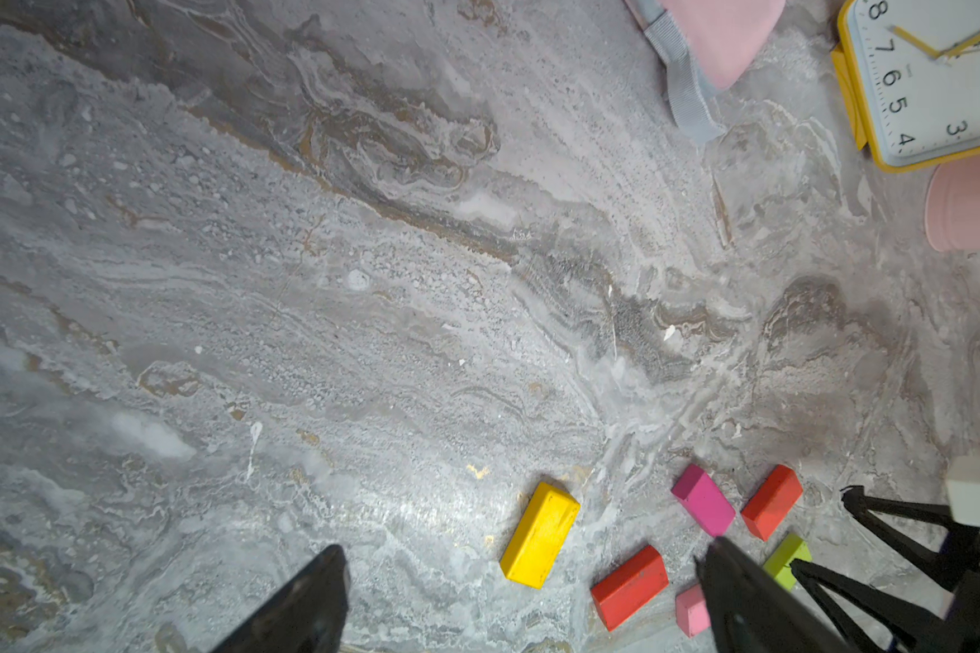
Operator: So is the yellow block at (527, 562) closer to the fingertips, or the red block at (634, 582)?
A. the red block
B. the yellow block
Robot: B
Operator: Is the pink block at (702, 499) right of the gripper or left of it?
A. left
B. right
Robot: B
Operator: Given the gripper's current pointing direction, how far ahead of the fingertips is the pink block at (702, 499)?
A. 5.9 inches
B. 3.2 inches
Robot: A
